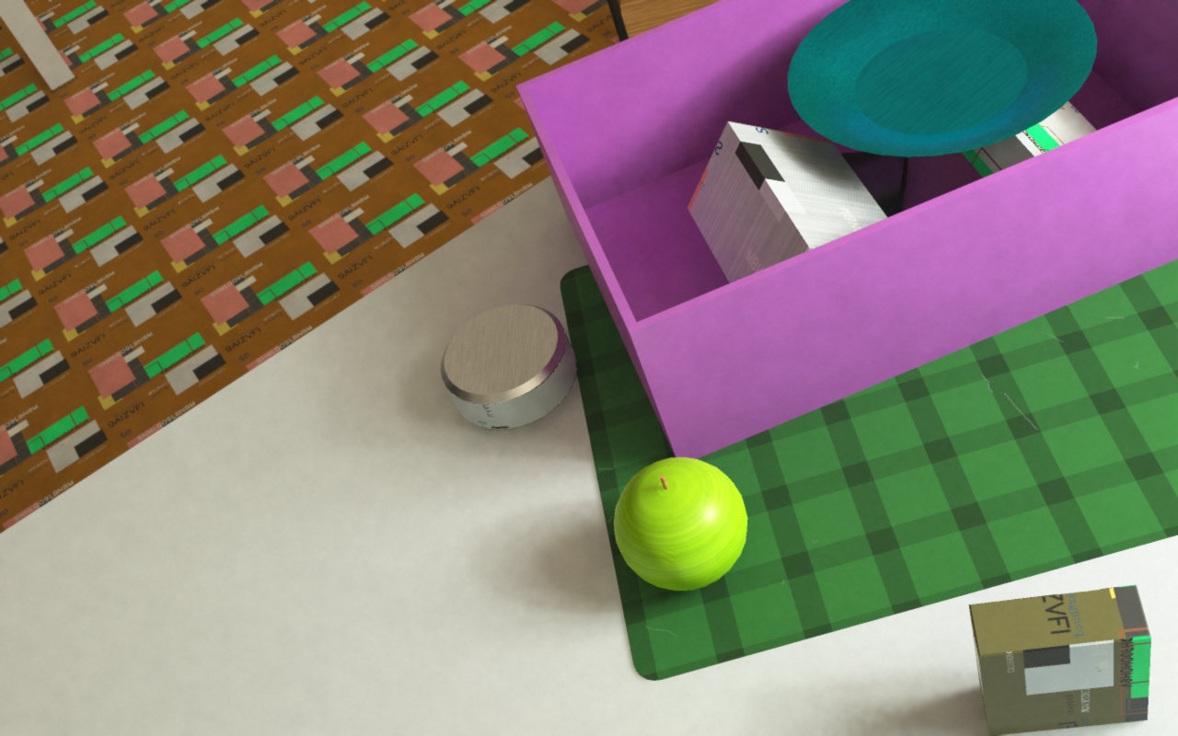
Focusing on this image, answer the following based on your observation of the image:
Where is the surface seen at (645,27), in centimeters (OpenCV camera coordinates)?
(9.6, -57.7, 230.4)

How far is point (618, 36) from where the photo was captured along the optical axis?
2.294 metres

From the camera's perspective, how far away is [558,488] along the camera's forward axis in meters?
0.835

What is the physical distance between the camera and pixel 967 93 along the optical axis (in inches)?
33.05

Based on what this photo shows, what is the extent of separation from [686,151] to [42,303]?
162.8 cm

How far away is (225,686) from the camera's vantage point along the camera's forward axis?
2.641ft

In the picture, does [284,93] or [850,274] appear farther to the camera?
[284,93]

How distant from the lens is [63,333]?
220.8 centimetres

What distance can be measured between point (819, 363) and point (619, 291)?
0.129m

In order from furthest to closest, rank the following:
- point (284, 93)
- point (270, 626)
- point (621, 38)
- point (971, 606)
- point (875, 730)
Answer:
point (284, 93), point (621, 38), point (270, 626), point (875, 730), point (971, 606)

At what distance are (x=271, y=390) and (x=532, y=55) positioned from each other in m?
1.511

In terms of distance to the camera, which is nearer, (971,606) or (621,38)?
(971,606)

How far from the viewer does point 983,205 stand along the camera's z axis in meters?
0.743

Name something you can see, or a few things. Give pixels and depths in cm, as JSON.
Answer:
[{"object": "can", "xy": [509, 366], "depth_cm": 86.4}, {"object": "box", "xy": [1063, 660], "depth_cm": 60.4}]

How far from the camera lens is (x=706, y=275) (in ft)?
3.003

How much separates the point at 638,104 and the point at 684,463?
313 millimetres

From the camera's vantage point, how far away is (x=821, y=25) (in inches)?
35.34

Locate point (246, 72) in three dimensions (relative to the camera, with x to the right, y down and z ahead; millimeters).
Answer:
(-653, -563, 2593)
